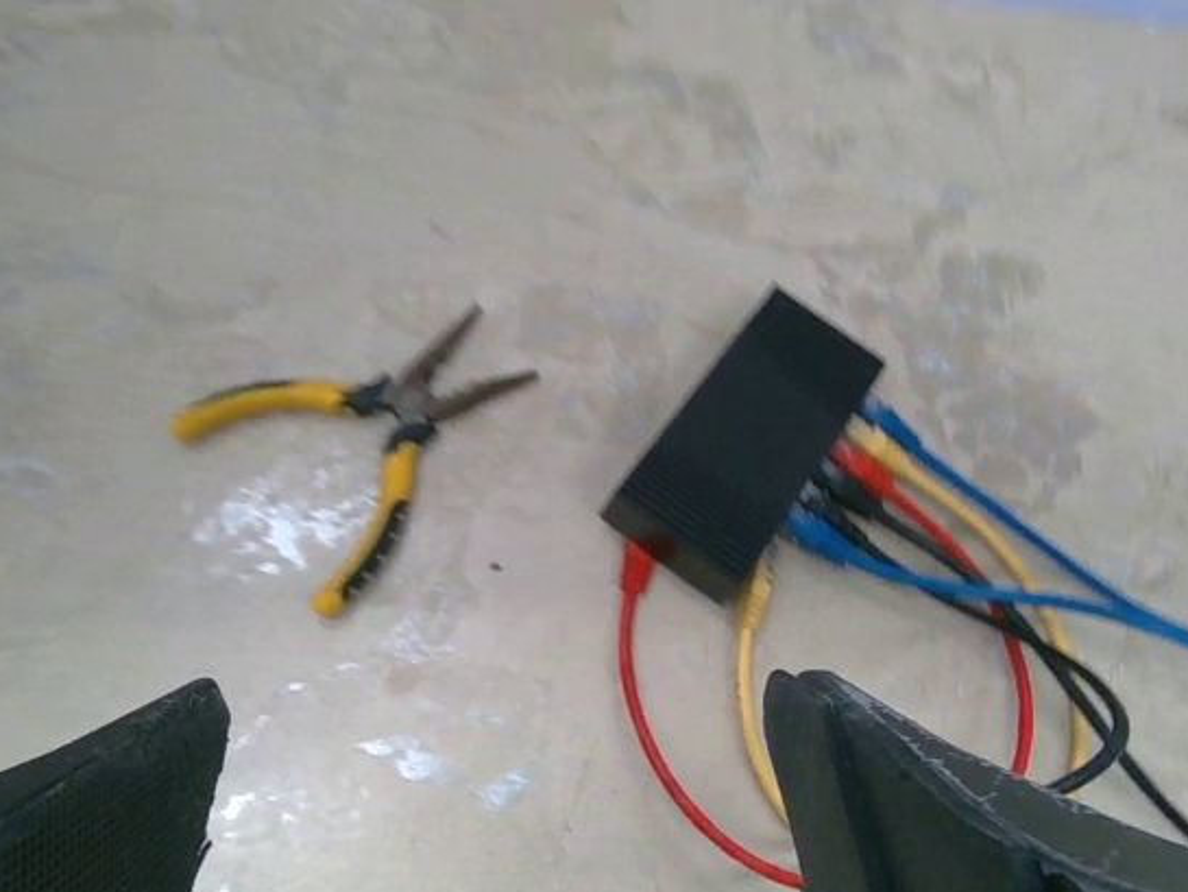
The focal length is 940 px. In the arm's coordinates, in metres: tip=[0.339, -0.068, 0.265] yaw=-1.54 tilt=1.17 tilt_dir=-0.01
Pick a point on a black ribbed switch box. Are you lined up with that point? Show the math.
Black ribbed switch box: pixel (709, 491)
Going straight down, the gripper lands at: (479, 783)
Error right in the image: about 0.094 m
Error up in the image: about 0.118 m
Image right, in the arm's axes = (cos(yaw), sin(yaw)) = (cos(-1.54), sin(-1.54)) = (0.031, -1.000)
Image up, in the arm's axes = (-sin(yaw), cos(yaw)) = (1.000, 0.031)
Move = error right * image right + error up * image up = 0.094 * (0.031, -1.000) + 0.118 * (1.000, 0.031) = (0.121, -0.090) m
Target = tip + move = (0.339, -0.068) + (0.121, -0.090) = (0.460, -0.158) m
Length of the move = sqrt(0.121^2 + (-0.090)^2) = 0.151 m
Lined up (within 0.02 m)? 0.151 >= 0.02, so no
